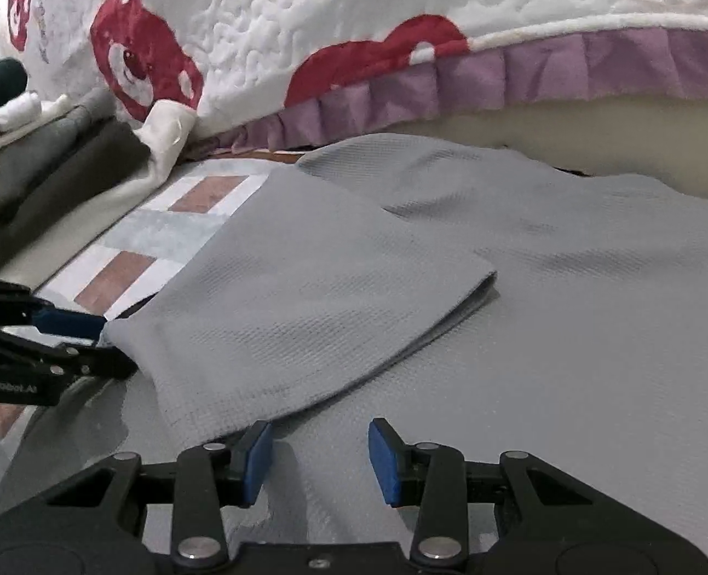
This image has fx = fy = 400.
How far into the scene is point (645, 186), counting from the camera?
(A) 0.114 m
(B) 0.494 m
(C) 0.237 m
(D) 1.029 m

C

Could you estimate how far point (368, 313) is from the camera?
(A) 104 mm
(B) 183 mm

B

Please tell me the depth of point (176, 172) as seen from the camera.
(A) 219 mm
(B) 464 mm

B

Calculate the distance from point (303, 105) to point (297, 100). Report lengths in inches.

0.3 in

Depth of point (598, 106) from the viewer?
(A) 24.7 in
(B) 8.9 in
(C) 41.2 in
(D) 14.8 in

B

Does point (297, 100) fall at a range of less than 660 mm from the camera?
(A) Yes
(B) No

A

